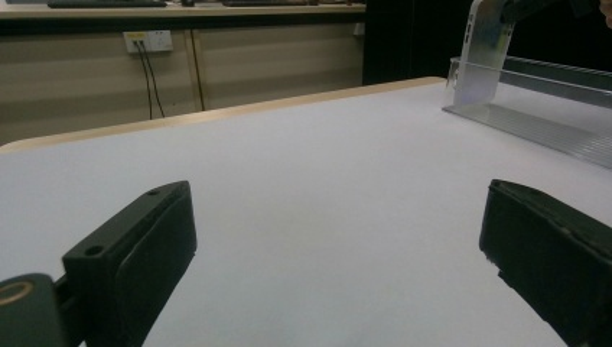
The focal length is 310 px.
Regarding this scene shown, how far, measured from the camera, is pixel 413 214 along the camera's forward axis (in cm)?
25.4

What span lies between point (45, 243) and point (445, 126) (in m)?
0.430

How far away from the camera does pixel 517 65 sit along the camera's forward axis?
1.434 ft

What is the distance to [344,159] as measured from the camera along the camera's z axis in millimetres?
329

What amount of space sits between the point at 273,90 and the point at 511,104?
143.0cm

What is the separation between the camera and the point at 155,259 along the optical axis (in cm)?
7.2

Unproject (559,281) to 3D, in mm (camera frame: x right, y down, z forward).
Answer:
(56, 24, 68)

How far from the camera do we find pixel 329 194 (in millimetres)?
277

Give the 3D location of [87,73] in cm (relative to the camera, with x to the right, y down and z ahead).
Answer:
(-83.8, -38.6, 118.8)

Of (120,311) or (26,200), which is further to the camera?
(26,200)

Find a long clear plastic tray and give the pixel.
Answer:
(549, 126)

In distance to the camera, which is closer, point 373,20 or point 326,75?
point 373,20

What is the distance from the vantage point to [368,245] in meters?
0.224

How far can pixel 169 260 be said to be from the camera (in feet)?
0.257

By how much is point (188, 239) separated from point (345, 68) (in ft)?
6.427

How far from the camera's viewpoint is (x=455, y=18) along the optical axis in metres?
1.209

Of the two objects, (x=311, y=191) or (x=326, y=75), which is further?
(x=326, y=75)

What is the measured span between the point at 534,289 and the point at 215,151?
0.309 m
